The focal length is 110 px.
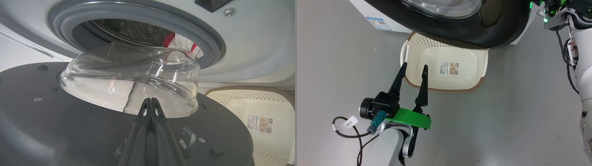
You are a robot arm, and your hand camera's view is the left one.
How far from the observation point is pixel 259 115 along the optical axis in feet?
1.261

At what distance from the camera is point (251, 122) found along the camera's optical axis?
409 mm

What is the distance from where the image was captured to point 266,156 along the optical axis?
33.8 cm

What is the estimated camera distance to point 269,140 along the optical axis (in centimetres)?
34.5

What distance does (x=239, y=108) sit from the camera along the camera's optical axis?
16.34 inches

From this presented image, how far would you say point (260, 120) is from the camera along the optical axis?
15.01 inches

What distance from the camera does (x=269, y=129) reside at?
35.3cm

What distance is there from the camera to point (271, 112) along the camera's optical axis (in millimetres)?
352

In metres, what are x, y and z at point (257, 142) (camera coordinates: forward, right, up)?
(0.374, 0.394, -0.214)

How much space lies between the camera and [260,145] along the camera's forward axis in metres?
0.365
